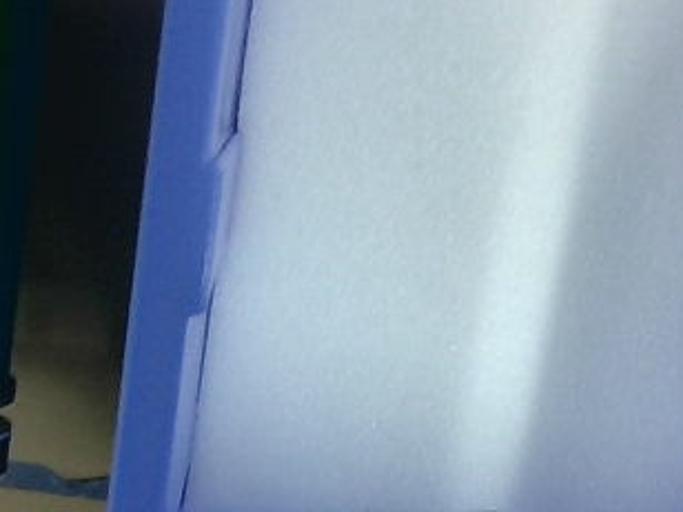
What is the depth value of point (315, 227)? approx. 31.3 cm
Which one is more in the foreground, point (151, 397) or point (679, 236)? point (151, 397)
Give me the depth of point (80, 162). approx. 33.3 cm
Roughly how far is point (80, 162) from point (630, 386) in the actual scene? approx. 19.0 cm
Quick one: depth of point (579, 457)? approx. 33.0 cm
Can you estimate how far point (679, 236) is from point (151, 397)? approx. 18.7 cm
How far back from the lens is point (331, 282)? approx. 31.5 cm
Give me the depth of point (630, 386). approx. 32.8 cm
